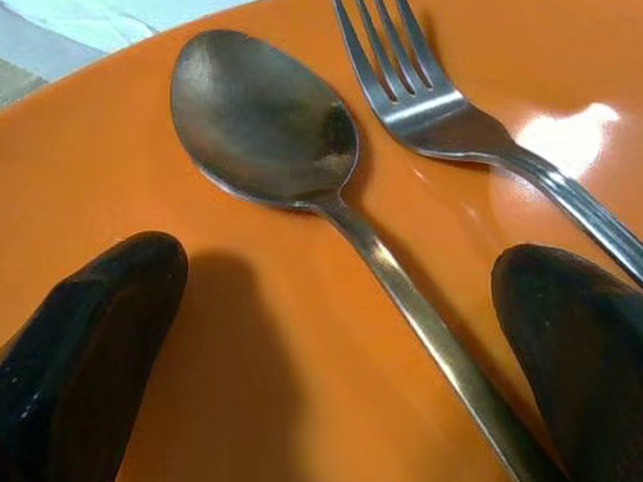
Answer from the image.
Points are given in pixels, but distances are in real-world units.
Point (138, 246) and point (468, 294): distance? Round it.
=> Approximately 0.06 meters.
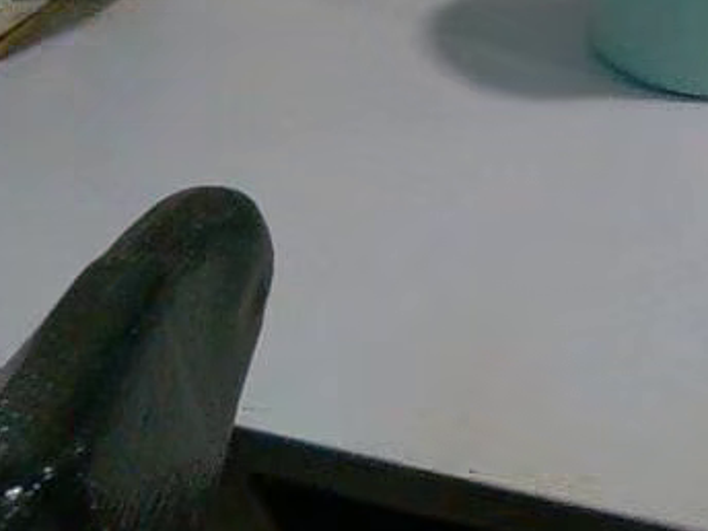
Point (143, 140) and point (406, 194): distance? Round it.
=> Approximately 0.08 meters.
